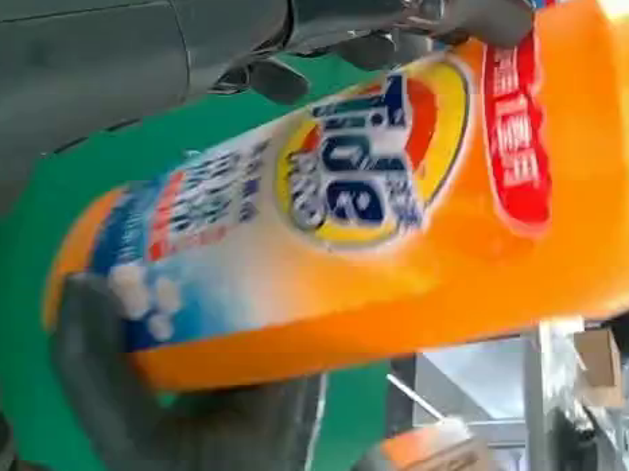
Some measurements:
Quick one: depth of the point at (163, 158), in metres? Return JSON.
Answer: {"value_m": 0.455}
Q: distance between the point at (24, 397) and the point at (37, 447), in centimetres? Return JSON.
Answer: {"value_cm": 2.7}
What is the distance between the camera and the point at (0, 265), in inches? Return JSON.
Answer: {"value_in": 13.2}
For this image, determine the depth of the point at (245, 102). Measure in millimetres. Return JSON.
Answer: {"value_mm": 560}
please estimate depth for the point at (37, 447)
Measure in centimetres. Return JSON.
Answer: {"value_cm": 32.4}
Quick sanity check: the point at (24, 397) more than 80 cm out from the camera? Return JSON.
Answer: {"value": false}
